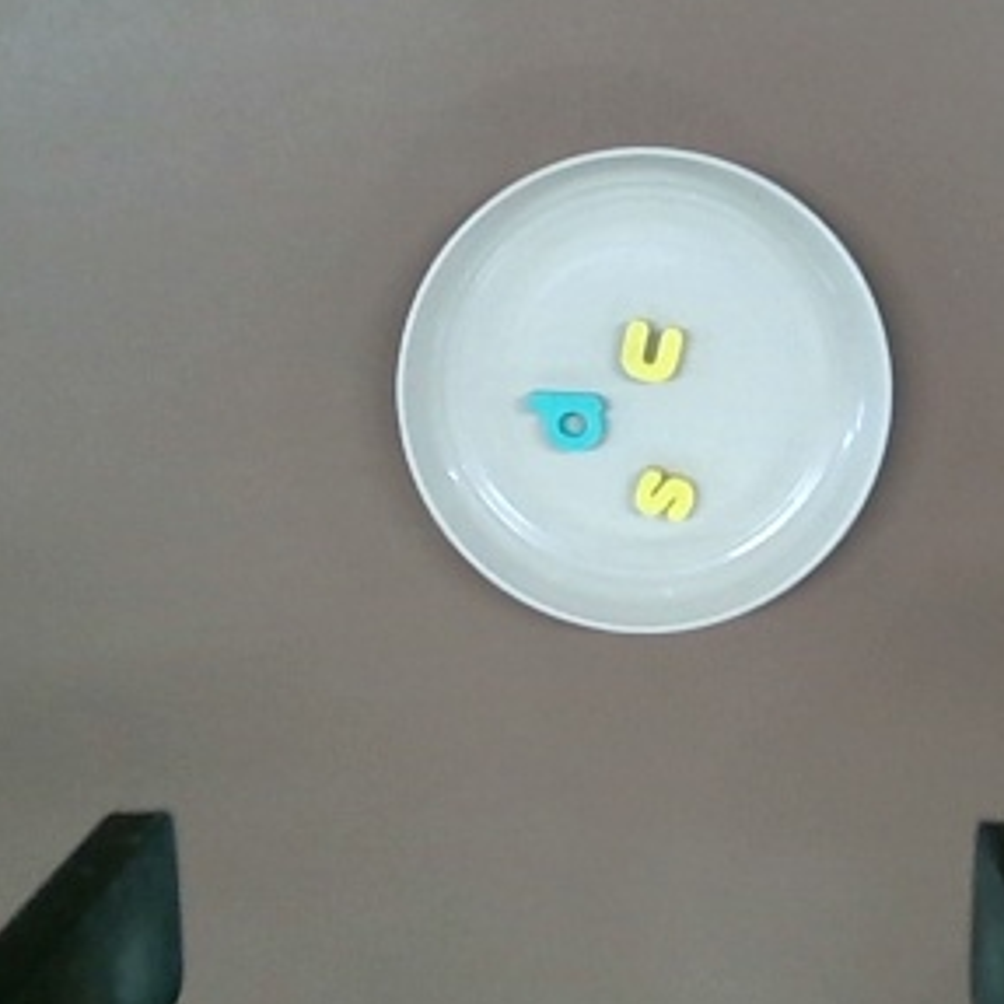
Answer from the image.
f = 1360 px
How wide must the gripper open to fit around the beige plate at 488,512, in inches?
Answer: 7.9
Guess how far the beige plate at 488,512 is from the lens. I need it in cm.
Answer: 56.6
